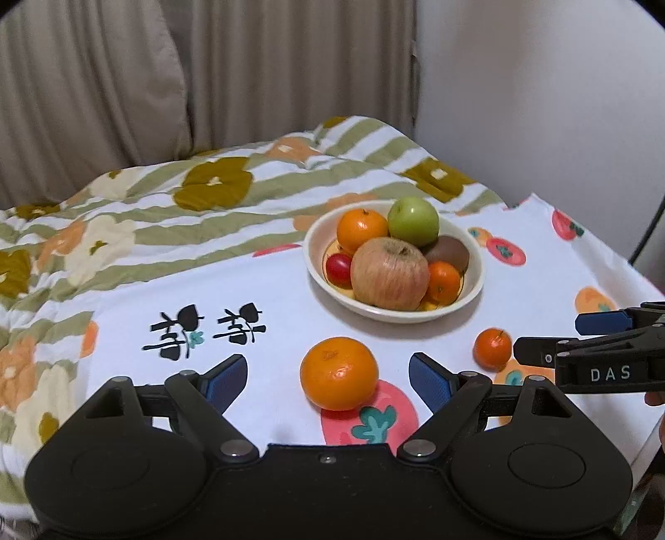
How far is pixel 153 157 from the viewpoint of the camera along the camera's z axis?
3.317 feet

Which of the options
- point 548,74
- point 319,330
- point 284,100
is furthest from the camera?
point 284,100

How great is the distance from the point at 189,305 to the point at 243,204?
561 millimetres

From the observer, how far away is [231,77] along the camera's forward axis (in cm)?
97.9

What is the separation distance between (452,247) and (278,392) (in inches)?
9.05

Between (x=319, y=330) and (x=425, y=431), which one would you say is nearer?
(x=425, y=431)

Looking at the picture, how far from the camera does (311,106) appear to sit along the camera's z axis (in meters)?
1.20

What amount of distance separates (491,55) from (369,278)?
1.10 m

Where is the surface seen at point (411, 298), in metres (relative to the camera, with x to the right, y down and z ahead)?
(0.071, 0.008, 0.257)

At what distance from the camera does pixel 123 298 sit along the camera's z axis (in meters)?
0.33

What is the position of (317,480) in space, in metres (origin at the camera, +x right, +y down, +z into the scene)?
(-0.002, 0.038, 0.053)

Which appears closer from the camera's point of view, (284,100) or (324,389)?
(324,389)

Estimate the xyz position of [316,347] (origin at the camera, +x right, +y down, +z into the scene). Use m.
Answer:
(-0.008, 0.044, 0.233)

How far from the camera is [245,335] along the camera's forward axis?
0.29 m

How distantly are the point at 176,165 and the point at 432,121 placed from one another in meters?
1.10

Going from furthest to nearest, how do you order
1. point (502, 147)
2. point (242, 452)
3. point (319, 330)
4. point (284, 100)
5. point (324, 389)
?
point (284, 100) > point (502, 147) > point (319, 330) > point (324, 389) > point (242, 452)

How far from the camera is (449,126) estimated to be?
1.12 meters

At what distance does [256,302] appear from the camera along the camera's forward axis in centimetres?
31.8

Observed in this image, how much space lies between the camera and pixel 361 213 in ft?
1.10

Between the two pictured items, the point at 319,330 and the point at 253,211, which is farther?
the point at 253,211

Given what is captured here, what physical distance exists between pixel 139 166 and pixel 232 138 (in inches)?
16.31

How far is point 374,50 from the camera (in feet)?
3.52

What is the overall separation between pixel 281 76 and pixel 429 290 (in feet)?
3.96
